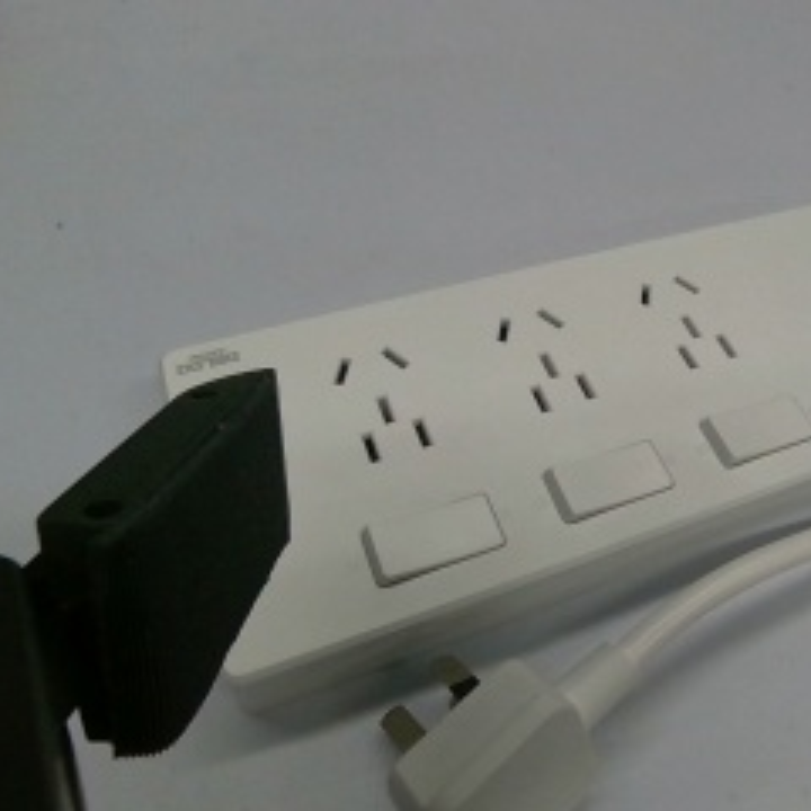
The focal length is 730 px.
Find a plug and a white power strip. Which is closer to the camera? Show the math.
Plug: pixel (505, 755), depth ≈ 13.0 cm
White power strip: pixel (566, 417), depth ≈ 18.5 cm
Compare the depths: 13.0 < 18.5
Answer: plug
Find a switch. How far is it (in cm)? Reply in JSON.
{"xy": [599, 481], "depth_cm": 17.5}
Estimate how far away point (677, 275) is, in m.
0.216
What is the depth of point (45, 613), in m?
0.067
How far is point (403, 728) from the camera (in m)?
0.159
